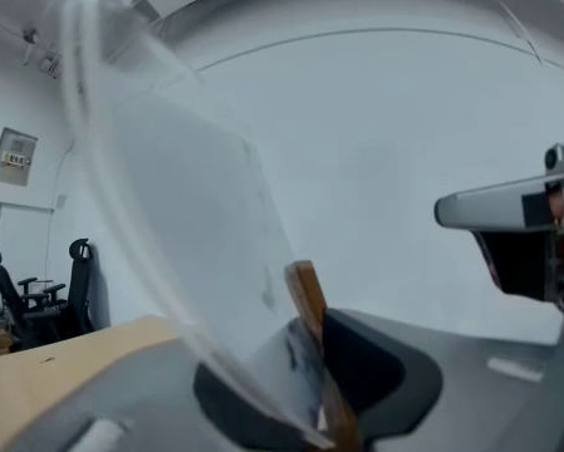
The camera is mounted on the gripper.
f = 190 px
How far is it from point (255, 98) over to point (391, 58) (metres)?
They're about 0.660 m apart.

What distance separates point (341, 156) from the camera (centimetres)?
I'd say 64.5 cm.

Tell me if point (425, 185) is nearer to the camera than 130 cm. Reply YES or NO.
YES.

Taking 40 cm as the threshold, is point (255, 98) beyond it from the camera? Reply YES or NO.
YES.

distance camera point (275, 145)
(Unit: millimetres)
Looks like 727 mm.

